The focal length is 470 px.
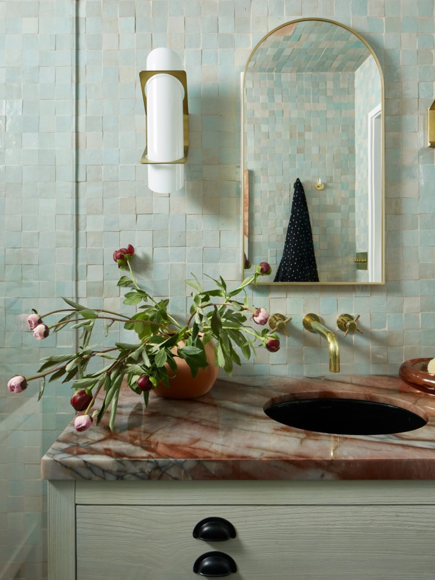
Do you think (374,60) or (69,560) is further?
(374,60)

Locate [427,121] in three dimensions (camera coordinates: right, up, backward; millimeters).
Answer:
(607, 488, -1348)

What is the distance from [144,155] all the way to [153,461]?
0.78 m

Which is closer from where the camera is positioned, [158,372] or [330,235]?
[158,372]

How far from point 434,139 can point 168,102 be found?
2.49 ft

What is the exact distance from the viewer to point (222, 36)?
1338mm

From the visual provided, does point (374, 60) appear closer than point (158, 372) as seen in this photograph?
No

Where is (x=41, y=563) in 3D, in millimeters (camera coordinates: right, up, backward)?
(-460, -713, -1218)

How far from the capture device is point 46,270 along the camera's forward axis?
1214 mm

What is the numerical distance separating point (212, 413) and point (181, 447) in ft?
0.63

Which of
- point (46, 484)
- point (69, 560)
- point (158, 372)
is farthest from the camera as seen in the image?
point (46, 484)

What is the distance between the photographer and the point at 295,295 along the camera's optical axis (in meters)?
1.36

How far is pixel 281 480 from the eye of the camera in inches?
31.5

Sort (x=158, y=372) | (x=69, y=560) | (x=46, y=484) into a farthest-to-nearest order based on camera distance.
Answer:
(x=46, y=484), (x=158, y=372), (x=69, y=560)

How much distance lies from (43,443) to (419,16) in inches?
62.1

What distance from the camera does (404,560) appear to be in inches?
31.6

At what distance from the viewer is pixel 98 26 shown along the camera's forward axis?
1337mm

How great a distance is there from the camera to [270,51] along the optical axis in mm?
1324

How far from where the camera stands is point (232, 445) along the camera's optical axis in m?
0.84

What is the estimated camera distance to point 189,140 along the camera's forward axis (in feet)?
4.44

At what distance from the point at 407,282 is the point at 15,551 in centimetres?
121

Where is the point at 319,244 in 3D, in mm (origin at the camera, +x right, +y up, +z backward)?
(294, 131, -1344)

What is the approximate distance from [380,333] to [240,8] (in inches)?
40.1
